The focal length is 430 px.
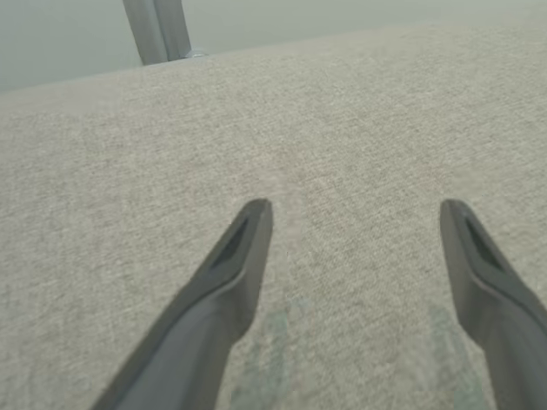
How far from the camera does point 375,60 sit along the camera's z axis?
265mm

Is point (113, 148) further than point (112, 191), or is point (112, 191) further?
point (113, 148)

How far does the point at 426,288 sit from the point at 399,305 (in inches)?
0.42

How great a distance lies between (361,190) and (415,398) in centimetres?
8.0

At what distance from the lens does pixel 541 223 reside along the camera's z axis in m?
0.140

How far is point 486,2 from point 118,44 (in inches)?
25.42

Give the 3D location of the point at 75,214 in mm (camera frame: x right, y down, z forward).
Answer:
(-70, 3, 164)

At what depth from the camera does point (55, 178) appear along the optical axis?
184 millimetres

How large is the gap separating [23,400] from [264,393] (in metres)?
0.059

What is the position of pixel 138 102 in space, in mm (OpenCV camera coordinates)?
(-72, -56, 240)

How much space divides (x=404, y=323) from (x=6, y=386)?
10.4cm

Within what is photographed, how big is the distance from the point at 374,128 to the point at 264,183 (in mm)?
63

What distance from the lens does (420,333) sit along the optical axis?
0.114 m

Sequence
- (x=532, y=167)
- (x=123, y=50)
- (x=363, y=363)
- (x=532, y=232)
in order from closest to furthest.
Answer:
(x=363, y=363)
(x=532, y=232)
(x=532, y=167)
(x=123, y=50)

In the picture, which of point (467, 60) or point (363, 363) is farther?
point (467, 60)

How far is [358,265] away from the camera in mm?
134

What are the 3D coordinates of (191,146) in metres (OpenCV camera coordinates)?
(-0.035, -0.026, 0.195)

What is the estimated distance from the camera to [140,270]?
141 millimetres

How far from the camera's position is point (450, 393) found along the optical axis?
0.334ft

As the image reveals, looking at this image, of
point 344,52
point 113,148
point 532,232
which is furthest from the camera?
point 344,52

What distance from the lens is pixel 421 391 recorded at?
103 millimetres

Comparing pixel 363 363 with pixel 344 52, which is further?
pixel 344 52

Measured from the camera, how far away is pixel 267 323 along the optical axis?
0.400 feet
